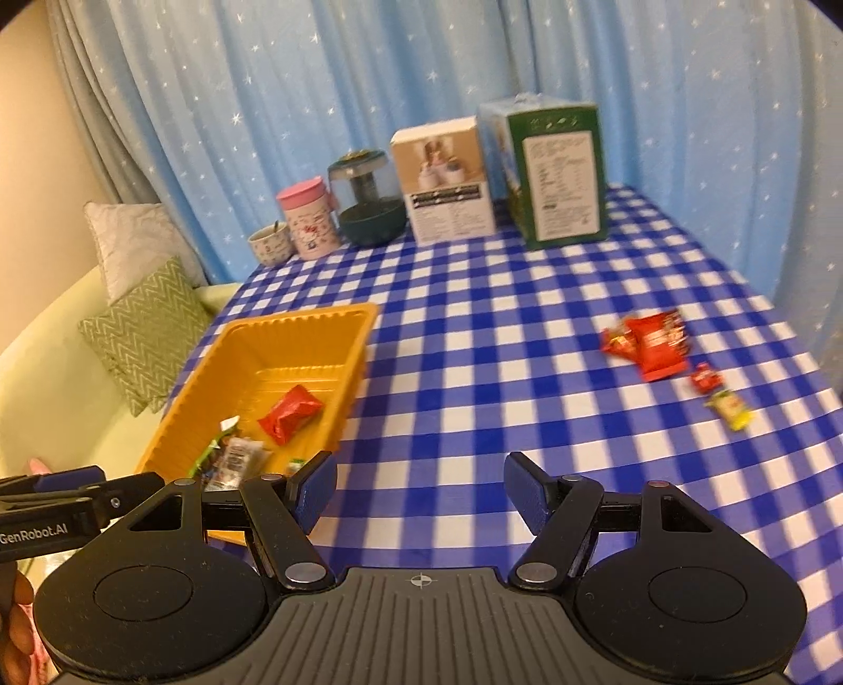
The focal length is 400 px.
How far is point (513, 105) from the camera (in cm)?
49.1
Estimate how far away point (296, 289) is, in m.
0.63
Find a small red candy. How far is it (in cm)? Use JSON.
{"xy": [706, 379], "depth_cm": 29.2}
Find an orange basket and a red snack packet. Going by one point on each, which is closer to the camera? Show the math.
Orange basket: pixel (256, 360), depth ≈ 48.1 cm
Red snack packet: pixel (296, 408), depth ≈ 38.1 cm
Compare the depths: 38.1 < 48.1
Answer: red snack packet
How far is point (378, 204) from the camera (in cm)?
65.6
